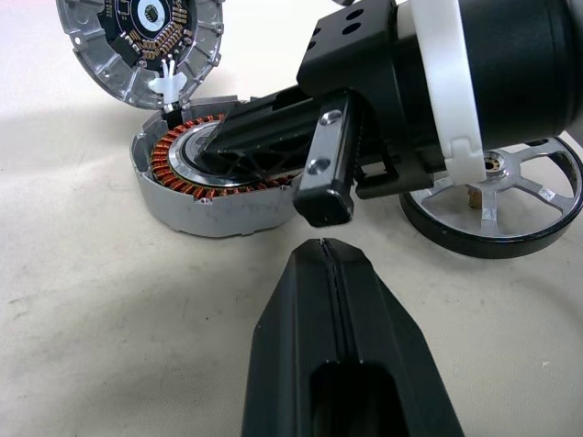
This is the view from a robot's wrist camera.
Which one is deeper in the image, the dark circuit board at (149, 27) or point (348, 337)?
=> The dark circuit board at (149, 27).
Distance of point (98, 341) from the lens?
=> Approx. 13.3 cm.
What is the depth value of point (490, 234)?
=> Approx. 16.1 cm.
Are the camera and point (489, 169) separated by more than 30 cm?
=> Nope.
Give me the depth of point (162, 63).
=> Approx. 19.3 cm.
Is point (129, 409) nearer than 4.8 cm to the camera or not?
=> Nope.
